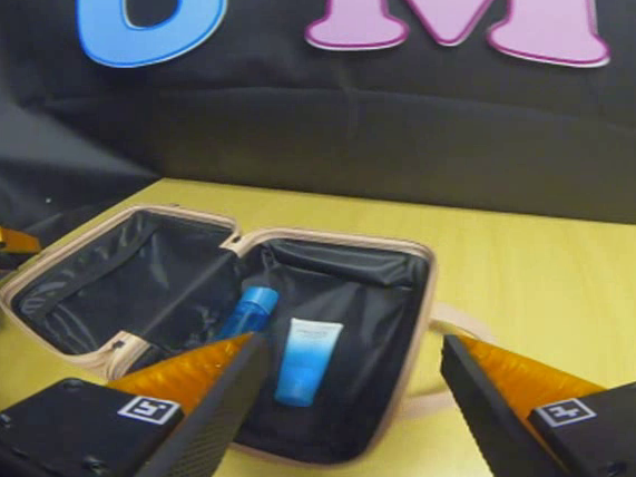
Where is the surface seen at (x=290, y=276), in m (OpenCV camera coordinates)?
(-0.033, 0.051, 0.413)

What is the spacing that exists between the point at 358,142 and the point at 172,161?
352 mm

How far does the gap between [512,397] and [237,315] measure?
29.8 centimetres

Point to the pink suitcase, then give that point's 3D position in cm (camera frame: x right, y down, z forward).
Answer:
(336,240), at (2.1, 0.2, 40.1)

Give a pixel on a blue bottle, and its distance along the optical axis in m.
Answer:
(250,311), 0.352 m

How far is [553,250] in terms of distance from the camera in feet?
1.411

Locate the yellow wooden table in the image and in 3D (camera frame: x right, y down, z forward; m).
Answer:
(581, 291), at (0.330, 0.085, 0.357)

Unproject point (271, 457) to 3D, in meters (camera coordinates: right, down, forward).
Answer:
(-0.037, 0.176, 0.207)

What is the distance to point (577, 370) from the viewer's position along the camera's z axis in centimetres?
26.8

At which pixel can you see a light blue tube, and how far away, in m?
(307,361), 0.304 m

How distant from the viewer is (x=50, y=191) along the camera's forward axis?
677 millimetres

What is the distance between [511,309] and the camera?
1.168 feet

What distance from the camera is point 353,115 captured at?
43.7 cm

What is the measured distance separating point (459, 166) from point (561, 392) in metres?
0.428

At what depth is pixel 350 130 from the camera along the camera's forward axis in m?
0.459

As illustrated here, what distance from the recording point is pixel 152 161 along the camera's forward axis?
24.34 inches

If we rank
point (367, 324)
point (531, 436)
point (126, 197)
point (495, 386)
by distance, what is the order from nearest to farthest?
point (531, 436) → point (495, 386) → point (367, 324) → point (126, 197)

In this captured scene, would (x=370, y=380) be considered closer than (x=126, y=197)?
Yes

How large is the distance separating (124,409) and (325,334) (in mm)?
272

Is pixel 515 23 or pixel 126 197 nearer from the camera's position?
pixel 515 23

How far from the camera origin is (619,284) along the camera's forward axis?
0.350 meters
